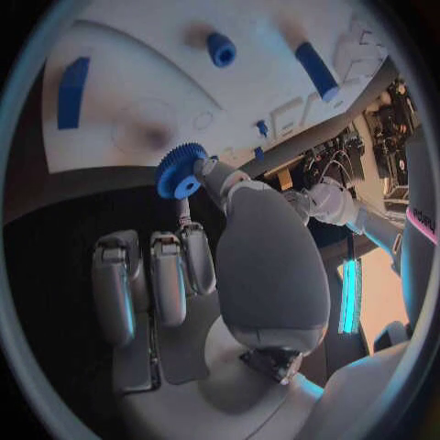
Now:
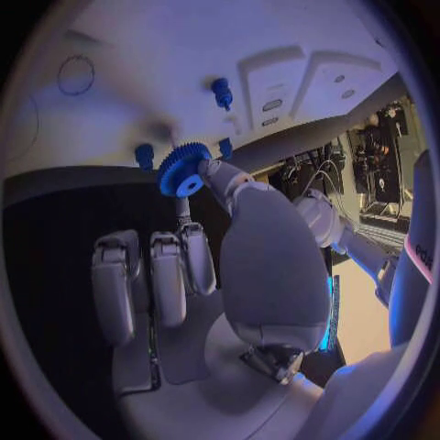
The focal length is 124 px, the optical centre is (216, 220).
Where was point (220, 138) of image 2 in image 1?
[254, 147]
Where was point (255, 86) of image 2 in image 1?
[278, 119]
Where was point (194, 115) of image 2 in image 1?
[244, 137]
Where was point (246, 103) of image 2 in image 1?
[272, 127]
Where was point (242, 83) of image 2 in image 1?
[271, 119]
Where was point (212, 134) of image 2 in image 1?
[251, 145]
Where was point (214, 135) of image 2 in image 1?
[252, 145]
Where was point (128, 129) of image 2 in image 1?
[210, 147]
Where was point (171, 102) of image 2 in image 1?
[236, 132]
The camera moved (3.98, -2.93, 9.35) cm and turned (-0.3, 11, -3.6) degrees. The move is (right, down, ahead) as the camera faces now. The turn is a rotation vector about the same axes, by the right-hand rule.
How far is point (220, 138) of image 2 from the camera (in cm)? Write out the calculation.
In image 1: (254, 147)
Lens distortion: too large to triangulate
Depth ≈ 17.6 cm
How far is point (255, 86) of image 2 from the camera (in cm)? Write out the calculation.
In image 1: (278, 119)
Lens distortion: too large to triangulate
Depth ≈ 8.2 cm
